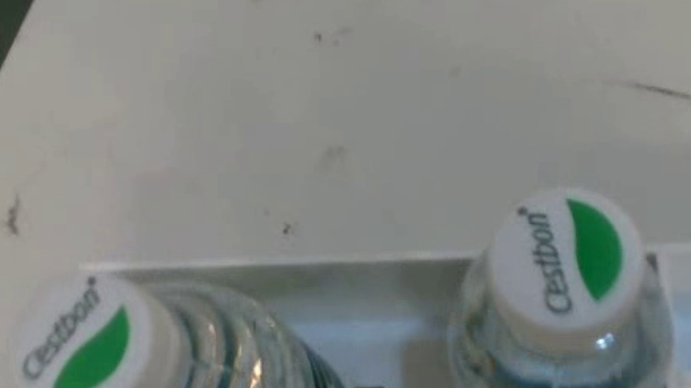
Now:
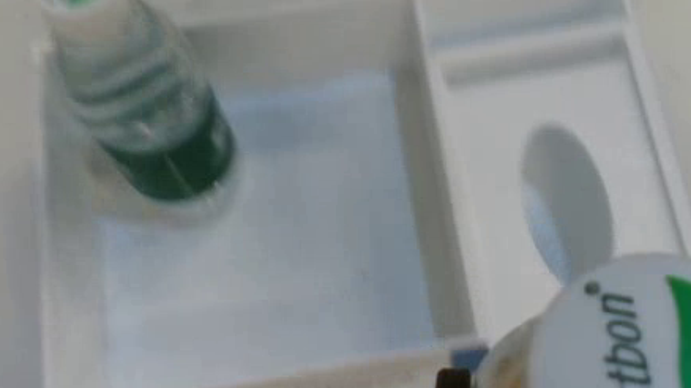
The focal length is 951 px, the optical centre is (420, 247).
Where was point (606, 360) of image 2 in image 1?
moved
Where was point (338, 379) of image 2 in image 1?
out of view
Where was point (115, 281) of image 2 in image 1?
out of view
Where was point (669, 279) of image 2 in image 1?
moved
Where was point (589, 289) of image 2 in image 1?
moved
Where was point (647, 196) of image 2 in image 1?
out of view
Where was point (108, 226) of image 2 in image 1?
out of view
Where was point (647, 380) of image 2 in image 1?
moved
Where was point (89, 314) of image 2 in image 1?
out of view
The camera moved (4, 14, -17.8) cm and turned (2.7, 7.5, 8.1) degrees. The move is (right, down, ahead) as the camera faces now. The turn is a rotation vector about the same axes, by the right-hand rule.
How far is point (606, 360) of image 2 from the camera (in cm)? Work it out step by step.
Match in image 1: it moved, so can't triangulate
Depth ≈ 14.1 cm
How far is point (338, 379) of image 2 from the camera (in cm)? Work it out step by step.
Match in image 1: out of view, so can't triangulate
Depth ≈ 42.6 cm
